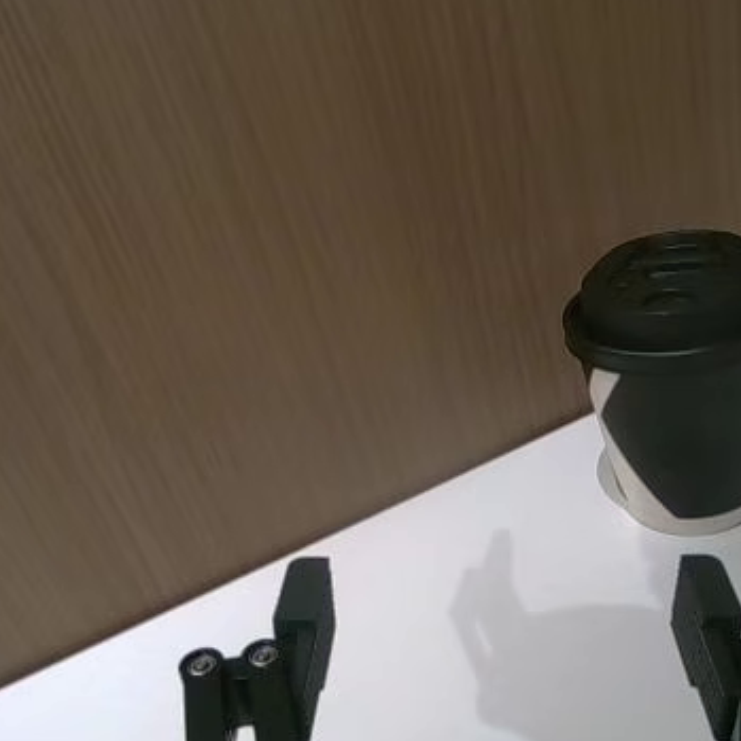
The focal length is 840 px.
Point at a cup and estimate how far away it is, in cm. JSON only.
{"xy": [680, 317], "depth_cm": 29.5}
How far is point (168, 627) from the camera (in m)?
0.38
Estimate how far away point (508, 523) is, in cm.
38.8
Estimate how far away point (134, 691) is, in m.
0.34
